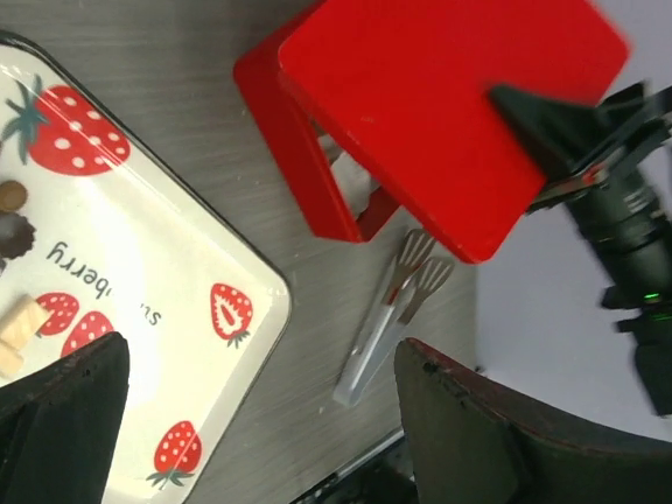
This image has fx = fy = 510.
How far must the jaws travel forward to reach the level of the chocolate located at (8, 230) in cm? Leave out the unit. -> 15.4
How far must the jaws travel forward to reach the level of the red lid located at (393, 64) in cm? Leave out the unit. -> 24.3
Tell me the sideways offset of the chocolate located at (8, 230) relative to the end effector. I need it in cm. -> 16.6 left
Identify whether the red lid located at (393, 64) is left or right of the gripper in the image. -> right
